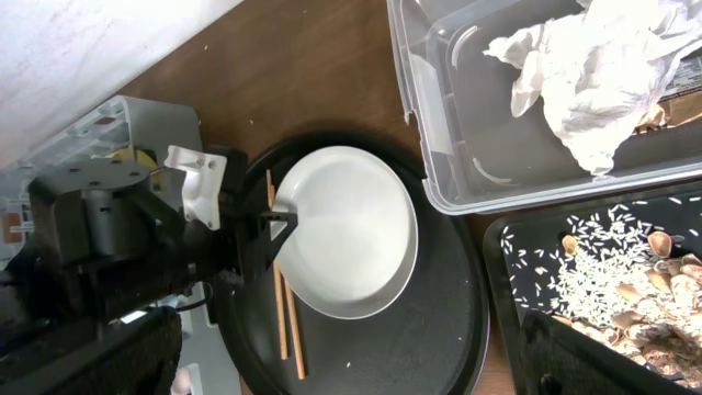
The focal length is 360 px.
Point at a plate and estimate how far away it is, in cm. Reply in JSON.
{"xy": [347, 256], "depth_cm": 40.0}
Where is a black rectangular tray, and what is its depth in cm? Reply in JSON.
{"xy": [540, 228], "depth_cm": 30.6}
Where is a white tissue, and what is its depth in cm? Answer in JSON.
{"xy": [596, 58], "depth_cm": 25.6}
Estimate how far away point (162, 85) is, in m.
0.571
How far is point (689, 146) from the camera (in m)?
0.247
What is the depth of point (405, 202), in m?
0.363
